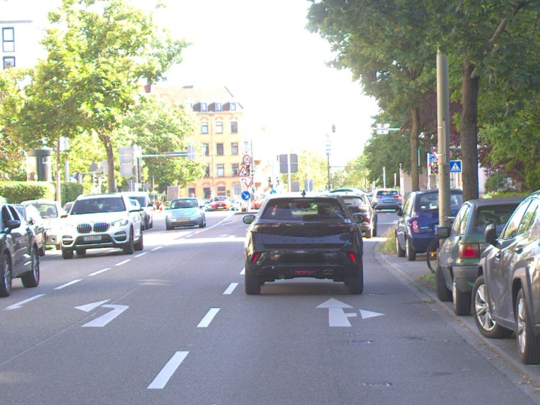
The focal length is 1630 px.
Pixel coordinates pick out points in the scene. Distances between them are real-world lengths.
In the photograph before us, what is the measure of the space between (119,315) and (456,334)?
484cm

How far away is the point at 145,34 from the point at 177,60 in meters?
1.94

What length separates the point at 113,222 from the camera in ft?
140

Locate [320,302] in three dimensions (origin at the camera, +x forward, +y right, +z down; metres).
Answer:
(22.61, 0.71, 1.38)

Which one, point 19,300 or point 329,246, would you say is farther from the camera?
point 19,300

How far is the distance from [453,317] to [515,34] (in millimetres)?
7302

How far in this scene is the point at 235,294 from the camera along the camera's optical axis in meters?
24.5

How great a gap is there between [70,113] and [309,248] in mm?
33887

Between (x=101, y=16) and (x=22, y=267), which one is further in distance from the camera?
(x=101, y=16)

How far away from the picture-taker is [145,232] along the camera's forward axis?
43096 millimetres

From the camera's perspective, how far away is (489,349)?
15987 mm

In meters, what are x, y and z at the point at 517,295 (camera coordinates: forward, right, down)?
(15.11, 2.30, 0.86)

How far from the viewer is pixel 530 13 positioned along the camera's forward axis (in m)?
25.3

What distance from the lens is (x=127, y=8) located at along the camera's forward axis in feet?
225

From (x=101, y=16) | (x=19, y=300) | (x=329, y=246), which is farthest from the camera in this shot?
(x=101, y=16)

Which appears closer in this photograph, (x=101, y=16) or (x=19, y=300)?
(x=19, y=300)

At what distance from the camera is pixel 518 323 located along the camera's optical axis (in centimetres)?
1517

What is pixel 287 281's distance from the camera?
2394cm

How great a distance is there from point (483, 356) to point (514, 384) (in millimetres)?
2291

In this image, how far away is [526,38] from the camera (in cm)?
2536

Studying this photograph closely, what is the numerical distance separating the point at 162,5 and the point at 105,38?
272cm

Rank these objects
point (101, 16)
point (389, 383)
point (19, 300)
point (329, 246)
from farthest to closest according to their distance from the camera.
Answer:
point (101, 16) → point (19, 300) → point (329, 246) → point (389, 383)

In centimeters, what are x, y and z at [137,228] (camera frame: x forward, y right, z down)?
(4294, -349, 67)
